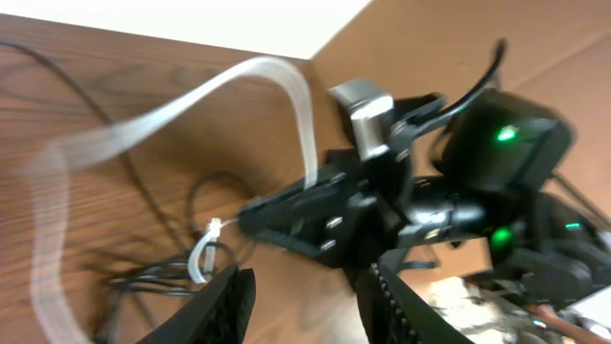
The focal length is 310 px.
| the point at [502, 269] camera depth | 0.228 metres |
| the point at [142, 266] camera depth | 0.365 metres |
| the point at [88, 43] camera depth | 0.448 metres |
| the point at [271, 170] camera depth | 0.619 metres |
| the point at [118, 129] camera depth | 0.423 metres |
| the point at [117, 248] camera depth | 0.355 metres |
